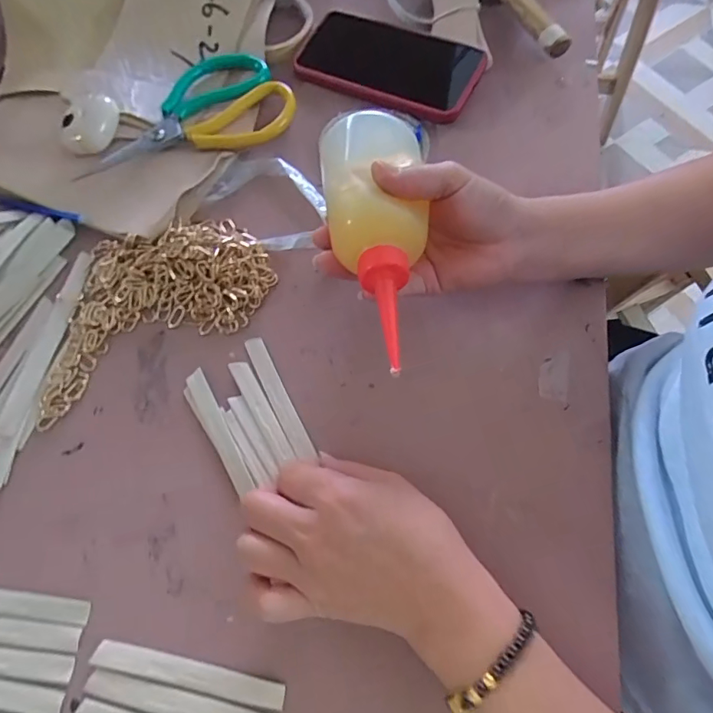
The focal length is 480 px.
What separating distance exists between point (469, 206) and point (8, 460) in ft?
1.140

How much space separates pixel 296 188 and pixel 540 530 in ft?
1.049

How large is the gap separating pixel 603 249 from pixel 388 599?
10.30 inches

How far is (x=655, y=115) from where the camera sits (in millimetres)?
1237

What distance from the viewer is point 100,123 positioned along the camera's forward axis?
40.5 cm

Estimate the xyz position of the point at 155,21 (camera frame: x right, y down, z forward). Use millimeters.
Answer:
(-187, -312, 443)

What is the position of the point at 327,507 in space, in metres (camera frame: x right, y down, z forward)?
(-0.015, 0.077, 0.243)

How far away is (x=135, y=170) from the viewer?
1.282ft

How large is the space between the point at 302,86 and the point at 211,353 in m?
0.269

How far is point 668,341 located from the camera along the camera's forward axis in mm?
374

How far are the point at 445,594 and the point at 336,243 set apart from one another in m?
0.204

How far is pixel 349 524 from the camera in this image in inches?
9.41

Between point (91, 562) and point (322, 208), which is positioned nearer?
point (91, 562)

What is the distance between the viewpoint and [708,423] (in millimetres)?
238

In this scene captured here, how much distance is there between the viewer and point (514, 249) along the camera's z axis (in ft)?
1.027

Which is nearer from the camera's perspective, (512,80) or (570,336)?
(570,336)

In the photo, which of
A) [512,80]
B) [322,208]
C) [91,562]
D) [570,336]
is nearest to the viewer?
[91,562]

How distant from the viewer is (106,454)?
0.325m

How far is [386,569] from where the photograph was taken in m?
0.235

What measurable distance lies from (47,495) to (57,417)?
0.175 ft

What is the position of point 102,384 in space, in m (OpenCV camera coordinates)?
(-0.184, 0.020, 0.345)

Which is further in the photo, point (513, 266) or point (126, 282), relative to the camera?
point (126, 282)

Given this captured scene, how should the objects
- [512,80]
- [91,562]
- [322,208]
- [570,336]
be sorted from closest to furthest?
[91,562] < [570,336] < [322,208] < [512,80]
